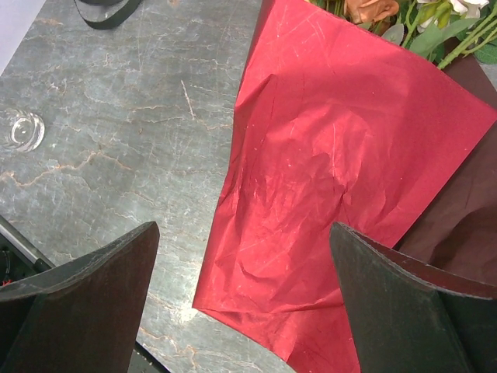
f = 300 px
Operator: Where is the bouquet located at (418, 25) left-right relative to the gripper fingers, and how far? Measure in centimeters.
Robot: 20.1 cm to the right.
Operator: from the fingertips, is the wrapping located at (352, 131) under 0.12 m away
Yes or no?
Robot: No.
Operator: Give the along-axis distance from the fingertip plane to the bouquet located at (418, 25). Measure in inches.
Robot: Roughly 11.2 in.
